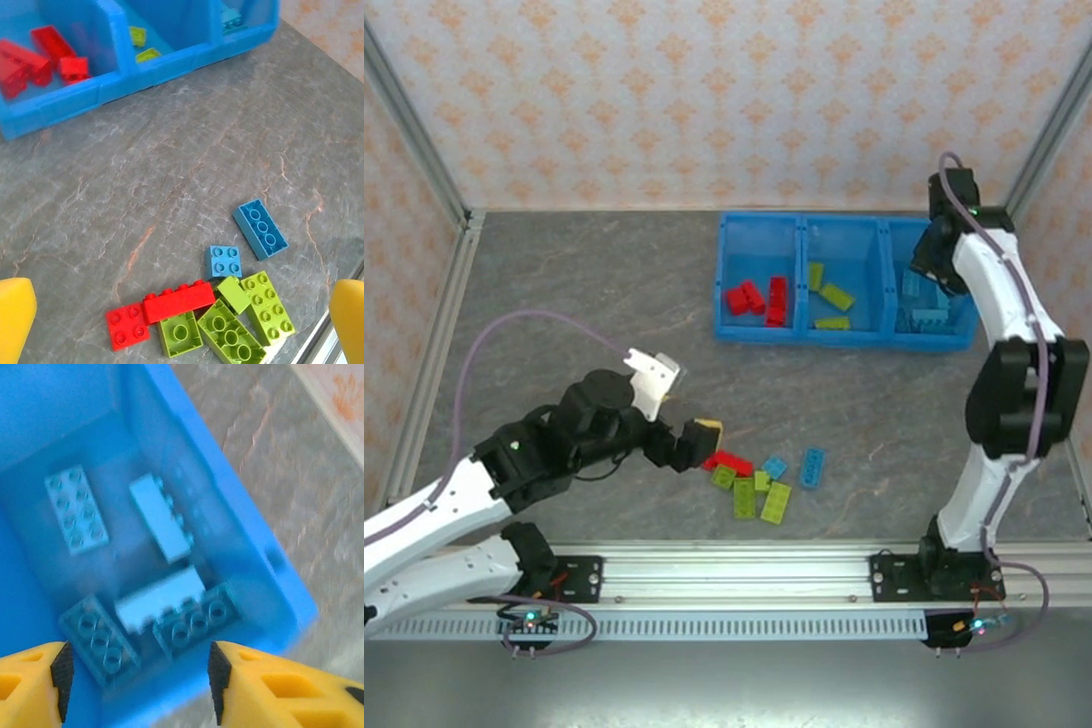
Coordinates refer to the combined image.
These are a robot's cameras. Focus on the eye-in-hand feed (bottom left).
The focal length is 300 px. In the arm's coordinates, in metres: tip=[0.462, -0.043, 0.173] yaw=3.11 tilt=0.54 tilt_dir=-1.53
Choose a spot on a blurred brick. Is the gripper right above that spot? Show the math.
Blurred brick: at (160, 599)
Where the gripper would land: (147, 607)
Gap right in the picture ≈ 0.009 m
Gap up in the picture ≈ 0.005 m
Picture right, in the arm's axes = (cos(yaw), sin(yaw)) = (cos(3.11), sin(3.11)) = (-1.000, 0.032)
Picture up, in the arm's axes = (-sin(yaw), cos(yaw)) = (-0.032, -1.000)
Move = gap right × picture right + gap up × picture up = 0.009 × (-1.000, 0.032) + 0.005 × (-0.032, -1.000) = (-0.009, -0.005) m
Target = tip + move = (0.462, -0.043) + (-0.009, -0.005) = (0.453, -0.048) m
Distance to move = √((-0.009)² + (-0.005)²) = 0.010 m
Lined up (within 0.02 m)? 0.010 < 0.02, so yes
